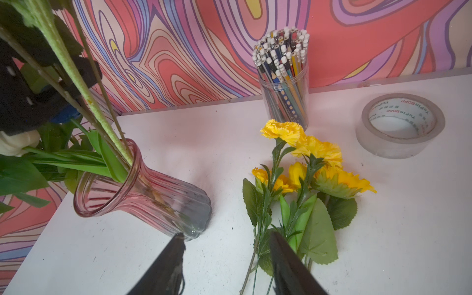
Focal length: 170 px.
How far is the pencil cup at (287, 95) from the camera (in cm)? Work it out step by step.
Actual size ≈ 7.9 cm
Edges: (262, 95), (305, 96)
Size in the image = √((305 - 262)² + (96 - 95)²) = 43 px
Depth = focal length × actual size / size in the image = 170 × 7.9 / 43 = 31.2 cm
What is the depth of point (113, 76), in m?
0.630
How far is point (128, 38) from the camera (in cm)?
48.8
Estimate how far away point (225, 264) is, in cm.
30.5
